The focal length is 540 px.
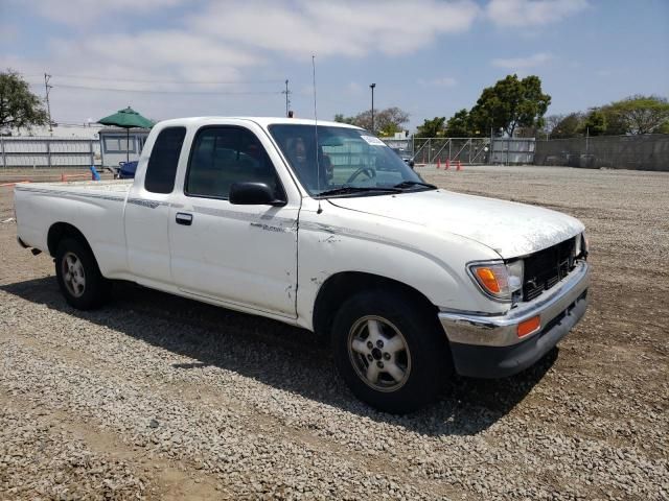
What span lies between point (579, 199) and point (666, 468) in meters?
13.4

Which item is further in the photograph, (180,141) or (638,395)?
(180,141)

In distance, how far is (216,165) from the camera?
4.29 metres

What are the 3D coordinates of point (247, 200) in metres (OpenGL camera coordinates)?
(-0.58, 0.33, -3.62)

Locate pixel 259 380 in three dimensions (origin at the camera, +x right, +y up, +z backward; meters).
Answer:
(-0.54, -0.93, -3.91)

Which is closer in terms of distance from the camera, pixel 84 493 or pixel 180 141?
pixel 84 493

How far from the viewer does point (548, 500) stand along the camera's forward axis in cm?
261

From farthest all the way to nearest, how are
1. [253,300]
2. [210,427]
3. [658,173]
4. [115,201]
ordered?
1. [658,173]
2. [115,201]
3. [253,300]
4. [210,427]

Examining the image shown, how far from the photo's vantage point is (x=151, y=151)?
15.5 ft

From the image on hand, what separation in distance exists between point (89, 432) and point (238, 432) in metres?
0.88

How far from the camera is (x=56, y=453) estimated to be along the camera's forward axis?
2977mm

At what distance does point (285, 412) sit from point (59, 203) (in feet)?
11.5

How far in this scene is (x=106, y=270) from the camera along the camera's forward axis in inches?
200

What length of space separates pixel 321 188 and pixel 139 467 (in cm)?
207

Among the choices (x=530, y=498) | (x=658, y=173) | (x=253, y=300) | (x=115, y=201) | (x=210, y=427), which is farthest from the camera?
(x=658, y=173)

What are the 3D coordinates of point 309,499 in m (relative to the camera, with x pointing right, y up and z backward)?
(-0.12, -1.20, -2.62)

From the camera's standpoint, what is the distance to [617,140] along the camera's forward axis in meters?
38.0

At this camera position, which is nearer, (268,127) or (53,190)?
(268,127)

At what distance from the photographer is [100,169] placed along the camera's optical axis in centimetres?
2652

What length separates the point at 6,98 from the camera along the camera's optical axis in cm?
4872

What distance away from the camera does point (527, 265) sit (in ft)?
10.5

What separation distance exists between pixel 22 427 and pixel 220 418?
1156mm

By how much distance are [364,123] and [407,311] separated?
235 ft
